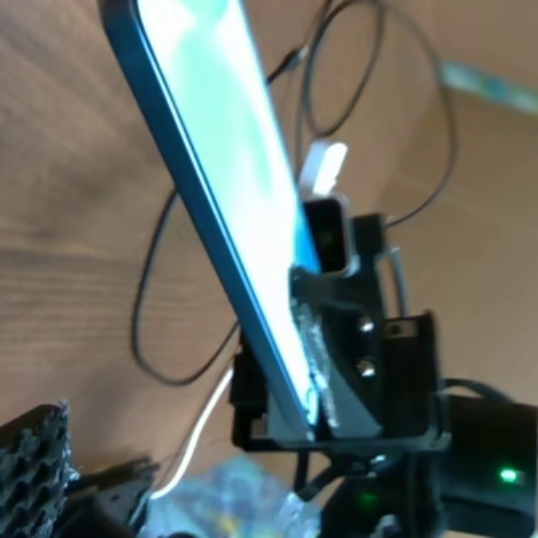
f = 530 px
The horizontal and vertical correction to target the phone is 2.7 cm to the left and 6.6 cm up.
